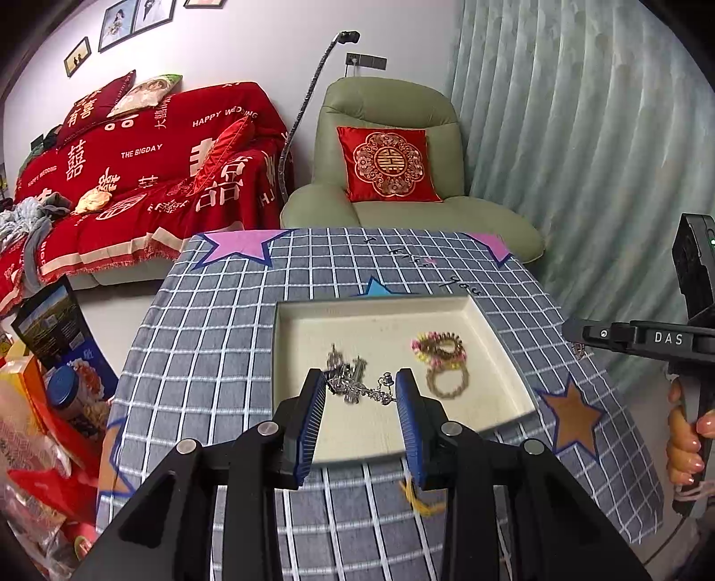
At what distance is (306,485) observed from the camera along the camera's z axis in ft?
0.708

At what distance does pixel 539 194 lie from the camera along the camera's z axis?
916 mm

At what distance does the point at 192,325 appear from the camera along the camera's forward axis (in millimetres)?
343

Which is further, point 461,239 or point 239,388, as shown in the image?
point 461,239

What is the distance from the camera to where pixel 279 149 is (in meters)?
1.230

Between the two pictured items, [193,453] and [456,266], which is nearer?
[193,453]

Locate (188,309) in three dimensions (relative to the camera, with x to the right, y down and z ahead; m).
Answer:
(-0.264, 0.005, 0.365)

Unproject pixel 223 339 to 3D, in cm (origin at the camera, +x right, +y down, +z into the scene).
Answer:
(-18.2, 4.5, 33.3)

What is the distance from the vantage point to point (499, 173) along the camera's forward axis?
3.688ft

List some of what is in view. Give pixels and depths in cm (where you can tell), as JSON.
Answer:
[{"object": "table", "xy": [201, 335], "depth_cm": 33.2}, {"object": "silver chain", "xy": [357, 390]}, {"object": "tray", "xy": [500, 357], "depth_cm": 33.7}, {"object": "sofa", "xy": [148, 178], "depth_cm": 108.5}, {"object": "green armchair", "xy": [391, 103], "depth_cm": 108.0}, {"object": "yellow cord", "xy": [417, 505]}]

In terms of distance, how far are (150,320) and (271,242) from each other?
289mm

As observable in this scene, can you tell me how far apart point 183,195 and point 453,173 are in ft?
4.164

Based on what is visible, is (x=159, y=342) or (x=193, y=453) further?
(x=159, y=342)

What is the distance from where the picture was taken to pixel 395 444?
0.255m

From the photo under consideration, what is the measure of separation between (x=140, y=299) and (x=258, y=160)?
86.0 cm

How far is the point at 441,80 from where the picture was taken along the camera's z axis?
1338 mm

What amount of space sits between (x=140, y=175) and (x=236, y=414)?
163.0 centimetres

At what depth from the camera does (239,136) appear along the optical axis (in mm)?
867
